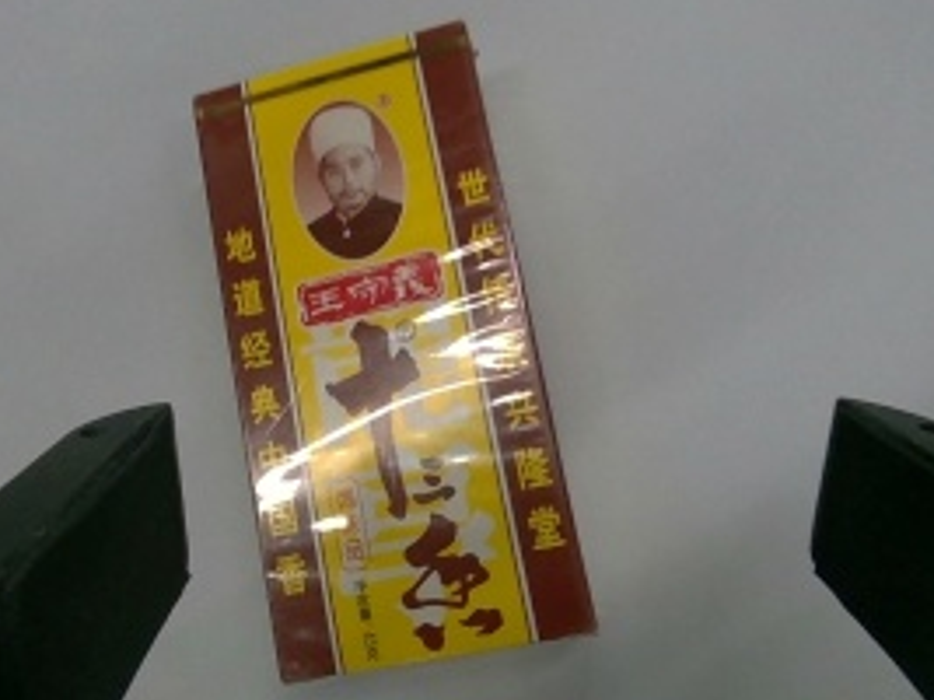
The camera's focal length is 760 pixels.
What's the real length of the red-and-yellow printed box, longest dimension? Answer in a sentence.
I'd put the red-and-yellow printed box at 119 millimeters.
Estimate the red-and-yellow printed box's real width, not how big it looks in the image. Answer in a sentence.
I'd put it at 58 millimeters.
